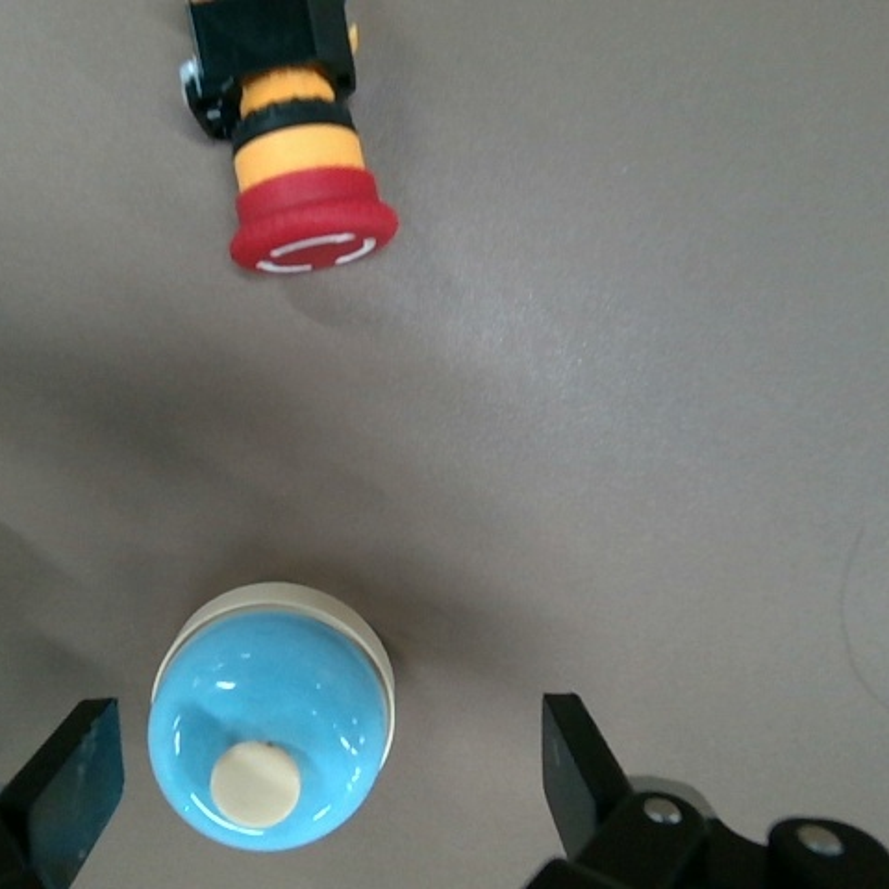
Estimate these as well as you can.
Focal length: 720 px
(1) To center the red-capped push button on the gripper's axis, what sideways and vertical motion is required, in cm?
Solution: 0 cm to the left, then 11 cm up
(2) How far from the camera would you say the red-capped push button is, in cm?
Solution: About 15 cm
